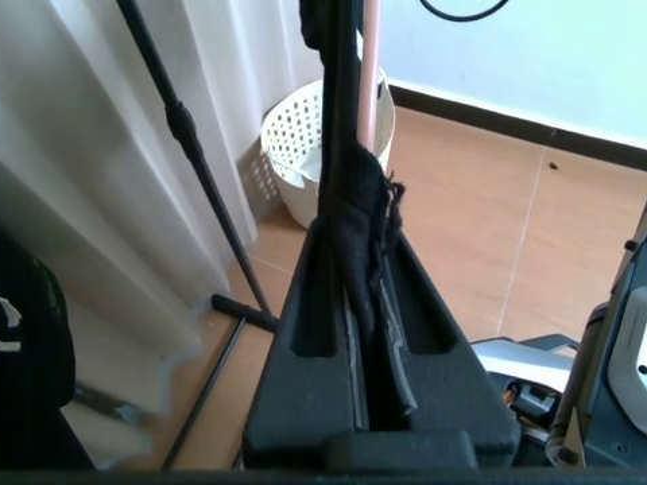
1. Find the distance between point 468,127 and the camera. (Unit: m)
Point 468,127 sits about 1.663 m away.
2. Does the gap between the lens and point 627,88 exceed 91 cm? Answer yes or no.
Yes
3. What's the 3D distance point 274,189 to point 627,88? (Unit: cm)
About 111.1 cm.
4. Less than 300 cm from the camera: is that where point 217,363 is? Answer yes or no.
Yes
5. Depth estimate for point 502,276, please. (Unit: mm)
1319 mm from the camera.
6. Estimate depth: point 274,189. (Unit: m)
It's 1.448 m away.
